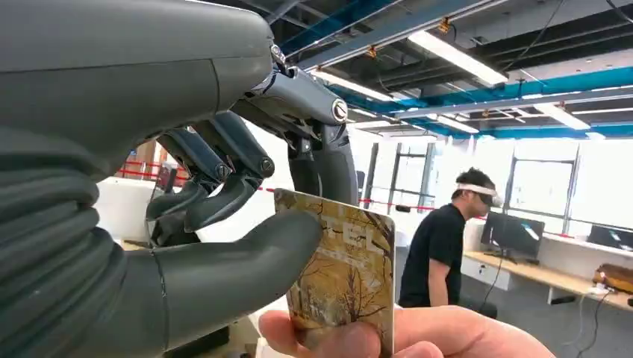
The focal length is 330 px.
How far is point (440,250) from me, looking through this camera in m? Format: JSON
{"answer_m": 1.6}
